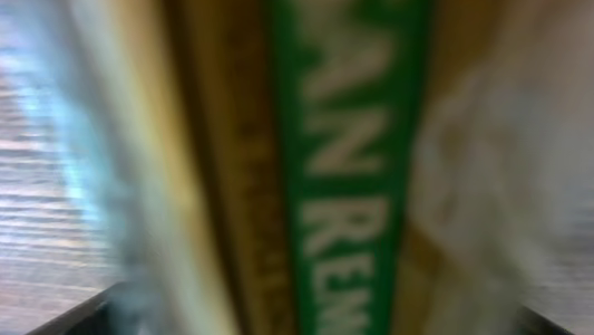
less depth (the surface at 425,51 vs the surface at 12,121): surface at 425,51
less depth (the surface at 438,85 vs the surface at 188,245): surface at 438,85
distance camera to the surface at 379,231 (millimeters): 89
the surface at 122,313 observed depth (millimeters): 87
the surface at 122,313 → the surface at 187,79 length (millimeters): 58
